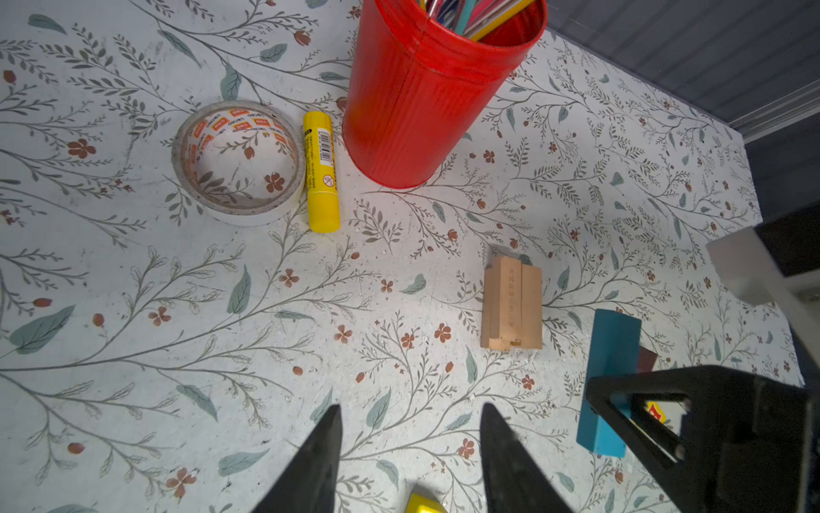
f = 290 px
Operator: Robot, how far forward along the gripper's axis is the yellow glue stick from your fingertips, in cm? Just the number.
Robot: 18.4
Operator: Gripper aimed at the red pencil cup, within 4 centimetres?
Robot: Nope
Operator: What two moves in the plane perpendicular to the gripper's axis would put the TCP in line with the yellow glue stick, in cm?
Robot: left: 7.1, up: 3.8
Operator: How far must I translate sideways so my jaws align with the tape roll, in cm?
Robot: left: 14.2
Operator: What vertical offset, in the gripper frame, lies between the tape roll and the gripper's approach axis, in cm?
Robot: up: 4.5
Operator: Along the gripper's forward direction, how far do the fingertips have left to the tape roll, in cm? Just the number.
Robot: 19.4
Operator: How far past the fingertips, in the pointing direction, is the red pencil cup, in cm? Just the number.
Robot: 14.6
